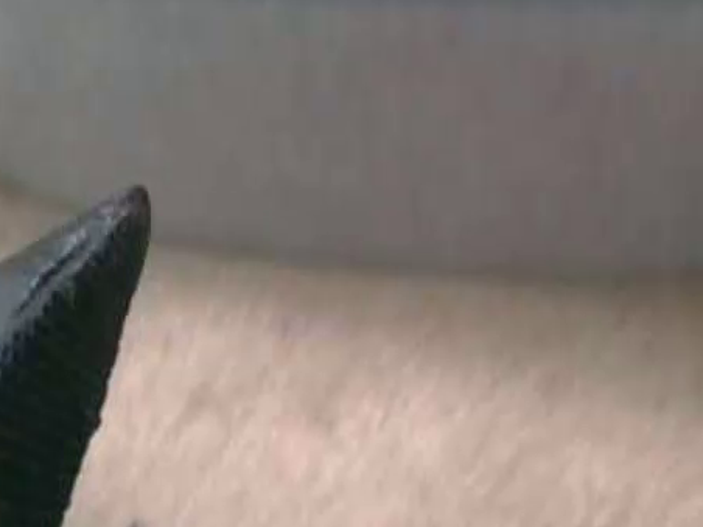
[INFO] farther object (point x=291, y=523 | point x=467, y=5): Point x=291, y=523.
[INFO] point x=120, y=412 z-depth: 51.8 centimeters.
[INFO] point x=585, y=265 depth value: 51.8 centimeters.
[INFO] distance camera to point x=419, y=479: 48.2 centimeters.
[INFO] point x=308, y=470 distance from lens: 49.0 centimeters.
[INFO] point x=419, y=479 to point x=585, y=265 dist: 16.1 centimeters.
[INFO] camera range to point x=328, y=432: 50.3 centimeters.
